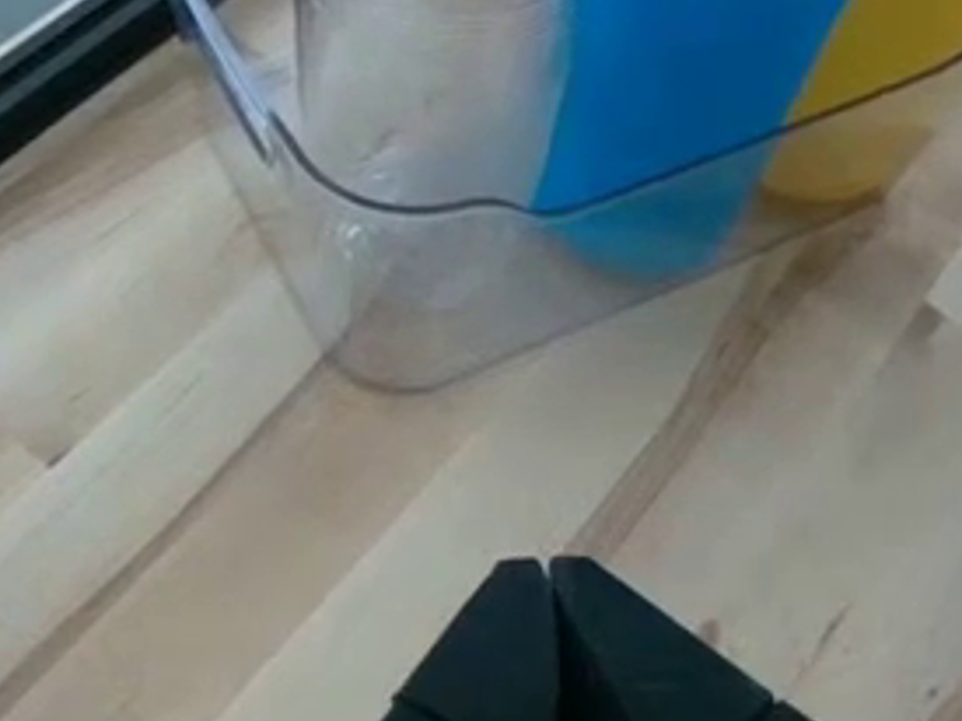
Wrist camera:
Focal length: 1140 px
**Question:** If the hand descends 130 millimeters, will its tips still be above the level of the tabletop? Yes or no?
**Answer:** Yes.

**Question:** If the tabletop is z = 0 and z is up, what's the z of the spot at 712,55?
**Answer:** 103 millimeters.

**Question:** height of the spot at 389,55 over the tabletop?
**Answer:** 114 millimeters.

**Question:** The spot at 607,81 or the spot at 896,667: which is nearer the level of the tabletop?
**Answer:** The spot at 896,667.

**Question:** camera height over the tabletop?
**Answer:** 311 millimeters.

